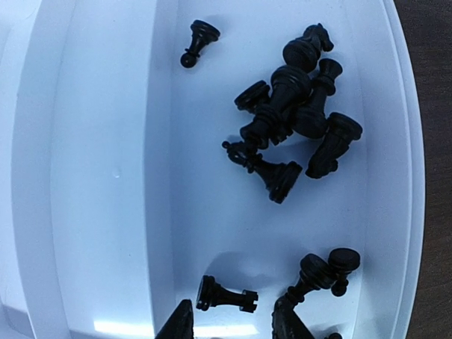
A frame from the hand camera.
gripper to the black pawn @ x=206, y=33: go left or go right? left
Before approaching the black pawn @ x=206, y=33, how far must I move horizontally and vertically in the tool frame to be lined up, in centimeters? left: 1.3 cm / up: 10.7 cm
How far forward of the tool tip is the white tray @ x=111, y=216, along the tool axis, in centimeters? 4.2 cm
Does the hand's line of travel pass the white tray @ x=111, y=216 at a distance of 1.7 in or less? no
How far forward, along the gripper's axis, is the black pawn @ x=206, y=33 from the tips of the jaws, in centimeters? 6.4 cm
